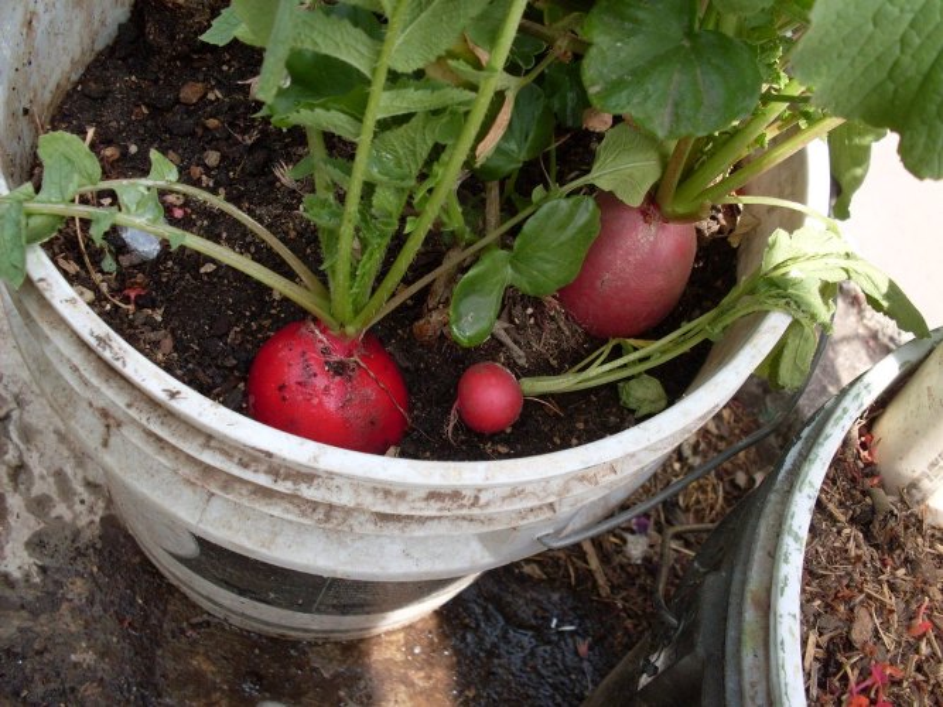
Report the depth value at the green radish leaf @ column 479, row 299. In inches, please.
Answer: 22.5
Need to know how long the green radish leaf @ column 479, row 299 is before moving on. In inches, please.
Answer: 1.4
Estimate how far the metal wire handle @ column 690, row 475 lies from the broad green leaf @ column 553, row 245 in the physical scene. In inches, please.
Answer: 5.4
Which is closer to where the photo was taken from, the metal wire handle or the broad green leaf @ column 553, row 245?
Answer: broad green leaf
